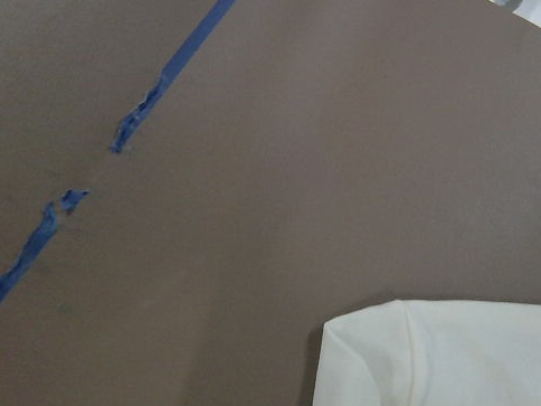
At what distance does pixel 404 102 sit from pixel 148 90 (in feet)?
0.55

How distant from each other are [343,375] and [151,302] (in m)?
0.10

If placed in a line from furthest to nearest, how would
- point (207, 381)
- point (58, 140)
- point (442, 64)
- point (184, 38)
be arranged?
point (442, 64) → point (184, 38) → point (58, 140) → point (207, 381)

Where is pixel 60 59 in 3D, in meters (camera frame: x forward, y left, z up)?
(0.318, 0.126, 0.086)

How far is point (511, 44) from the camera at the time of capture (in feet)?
1.25

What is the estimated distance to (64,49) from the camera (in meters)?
0.32

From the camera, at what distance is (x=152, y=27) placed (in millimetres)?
337

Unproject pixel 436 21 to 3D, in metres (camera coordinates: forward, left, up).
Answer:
(0.377, -0.123, 0.134)

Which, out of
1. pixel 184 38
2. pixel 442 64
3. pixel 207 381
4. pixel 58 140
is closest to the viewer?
pixel 207 381

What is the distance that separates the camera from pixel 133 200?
11.45 inches

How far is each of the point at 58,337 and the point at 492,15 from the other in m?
0.37

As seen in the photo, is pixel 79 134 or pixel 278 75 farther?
pixel 278 75

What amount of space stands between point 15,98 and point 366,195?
0.694 feet

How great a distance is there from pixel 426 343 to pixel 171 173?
0.554 feet

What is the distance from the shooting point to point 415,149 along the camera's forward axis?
0.33 m

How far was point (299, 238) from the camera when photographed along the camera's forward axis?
296mm

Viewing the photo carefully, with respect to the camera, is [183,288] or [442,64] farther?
[442,64]

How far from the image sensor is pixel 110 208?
28.7 centimetres

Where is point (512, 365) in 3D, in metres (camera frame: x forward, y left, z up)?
(0.284, -0.134, -0.090)

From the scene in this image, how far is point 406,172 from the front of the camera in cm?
32.4

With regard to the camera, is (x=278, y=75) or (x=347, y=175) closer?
(x=347, y=175)

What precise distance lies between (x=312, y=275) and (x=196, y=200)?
3.06 inches

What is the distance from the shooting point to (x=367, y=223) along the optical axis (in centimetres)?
30.6
